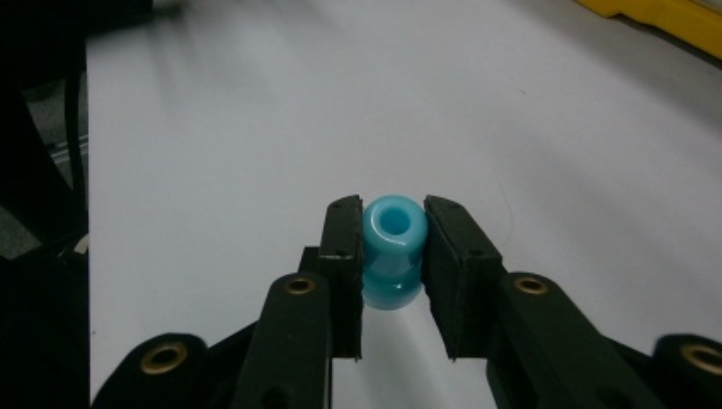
Is a small light-blue spool-shaped bead visible? -> Yep.
